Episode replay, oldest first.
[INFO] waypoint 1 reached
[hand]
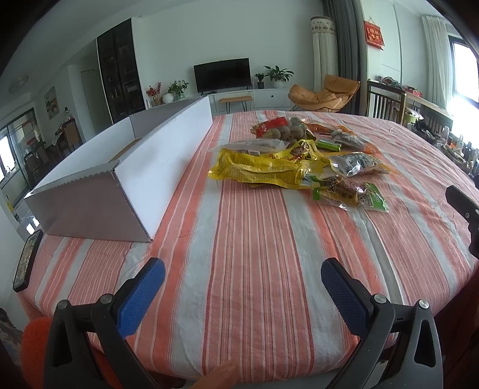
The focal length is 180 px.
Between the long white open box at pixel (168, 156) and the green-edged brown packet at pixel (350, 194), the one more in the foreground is the green-edged brown packet.
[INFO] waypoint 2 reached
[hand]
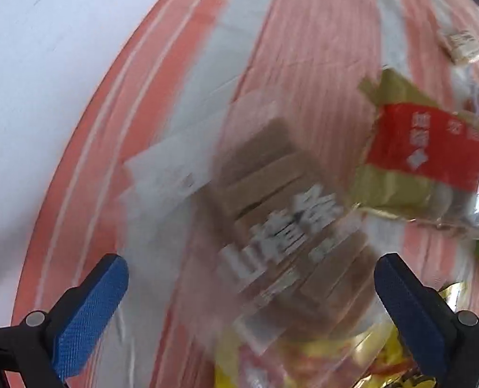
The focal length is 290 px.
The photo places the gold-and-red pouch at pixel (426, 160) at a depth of 12.1 centimetres.
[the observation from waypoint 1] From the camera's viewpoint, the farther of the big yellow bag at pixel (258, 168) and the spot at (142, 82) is the spot at (142, 82).
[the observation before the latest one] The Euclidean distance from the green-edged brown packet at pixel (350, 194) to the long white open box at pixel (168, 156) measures 25.7 centimetres.
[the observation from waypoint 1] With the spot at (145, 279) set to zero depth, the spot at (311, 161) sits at 18.4 centimetres.
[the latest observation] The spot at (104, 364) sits 11.9 centimetres from the camera.
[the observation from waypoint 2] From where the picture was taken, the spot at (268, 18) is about 17.6 centimetres away.
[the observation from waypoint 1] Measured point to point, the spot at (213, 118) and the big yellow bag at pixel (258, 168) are 45.3 centimetres apart.
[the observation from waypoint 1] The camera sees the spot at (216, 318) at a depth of 12.9 centimetres.
